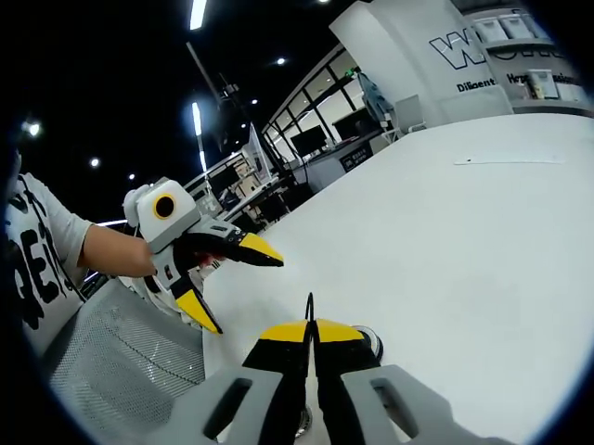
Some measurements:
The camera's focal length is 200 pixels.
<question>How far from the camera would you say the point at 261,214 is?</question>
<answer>Roughly 124.6 in.</answer>
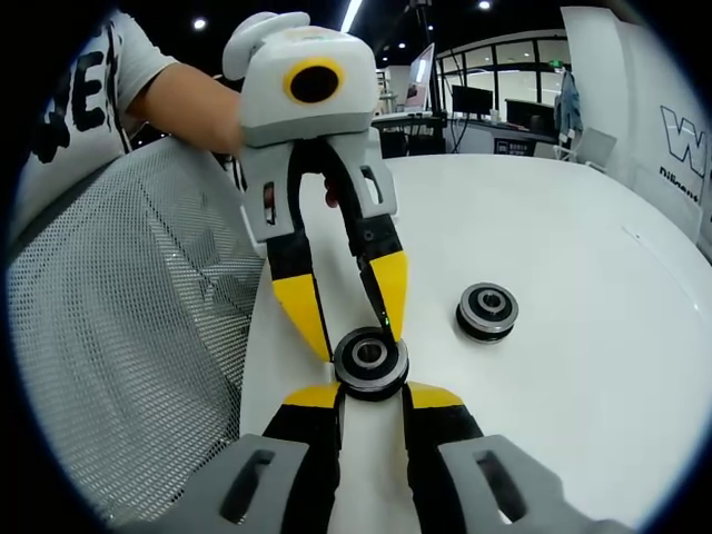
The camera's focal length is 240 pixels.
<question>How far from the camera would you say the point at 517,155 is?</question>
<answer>Roughly 63.9 in.</answer>
